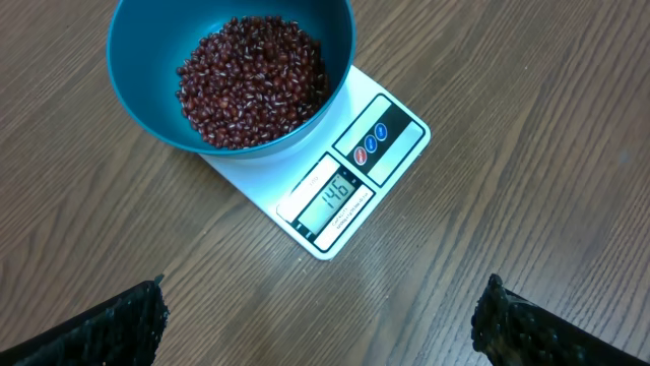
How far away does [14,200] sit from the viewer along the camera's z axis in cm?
30.2

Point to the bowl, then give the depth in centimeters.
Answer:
(142, 61), 24.6 centimeters

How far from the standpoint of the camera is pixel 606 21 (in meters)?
0.33

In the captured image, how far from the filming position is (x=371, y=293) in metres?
0.28

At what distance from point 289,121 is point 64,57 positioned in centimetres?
26.6

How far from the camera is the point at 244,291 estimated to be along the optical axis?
28.0cm

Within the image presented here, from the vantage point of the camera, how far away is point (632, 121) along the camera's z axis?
0.31 m

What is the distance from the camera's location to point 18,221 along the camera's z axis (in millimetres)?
297

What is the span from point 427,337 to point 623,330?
0.16m

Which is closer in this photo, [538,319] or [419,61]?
[538,319]

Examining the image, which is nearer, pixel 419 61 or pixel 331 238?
pixel 331 238

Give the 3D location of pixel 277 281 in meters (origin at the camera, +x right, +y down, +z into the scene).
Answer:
(-0.042, 0.083, 0.281)

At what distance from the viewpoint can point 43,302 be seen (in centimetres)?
28.1

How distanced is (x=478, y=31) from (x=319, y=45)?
0.18 metres

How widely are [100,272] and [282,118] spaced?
0.691 feet

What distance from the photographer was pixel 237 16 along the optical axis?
0.948 feet

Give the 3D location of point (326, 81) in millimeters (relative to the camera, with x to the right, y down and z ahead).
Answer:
(0, -82, 265)

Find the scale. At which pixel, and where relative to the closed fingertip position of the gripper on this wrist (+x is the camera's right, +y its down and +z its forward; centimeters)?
(345, 188), offset (1.7, -3.0, 18.7)

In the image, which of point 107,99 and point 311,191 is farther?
point 107,99
